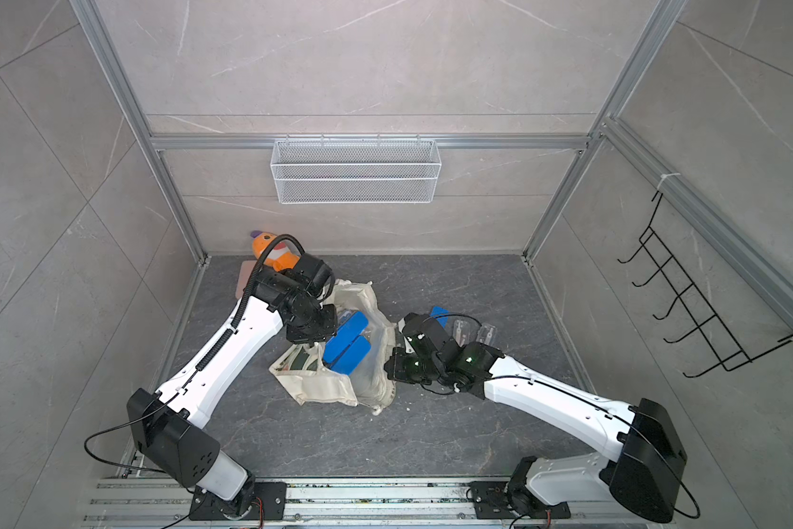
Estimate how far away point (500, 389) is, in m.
0.526
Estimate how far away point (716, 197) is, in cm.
64.4
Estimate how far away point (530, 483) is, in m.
0.628
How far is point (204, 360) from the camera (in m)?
0.454
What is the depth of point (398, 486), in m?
0.782
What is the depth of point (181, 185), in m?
1.066
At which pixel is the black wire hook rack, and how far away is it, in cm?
(727, 355), 59.8 cm
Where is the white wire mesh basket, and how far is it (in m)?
(301, 177), 0.954 m
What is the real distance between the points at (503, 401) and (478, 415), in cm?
38.1
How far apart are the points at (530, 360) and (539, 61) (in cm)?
75.6
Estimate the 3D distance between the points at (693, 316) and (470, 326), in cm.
47.9
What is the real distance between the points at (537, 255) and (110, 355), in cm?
133.9
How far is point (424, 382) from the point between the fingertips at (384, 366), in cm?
10.7
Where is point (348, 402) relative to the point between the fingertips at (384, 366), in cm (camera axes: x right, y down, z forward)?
-8.3, 5.8, -7.5
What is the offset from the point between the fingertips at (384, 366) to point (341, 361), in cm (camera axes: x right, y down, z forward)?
-10.4, 0.9, 10.1
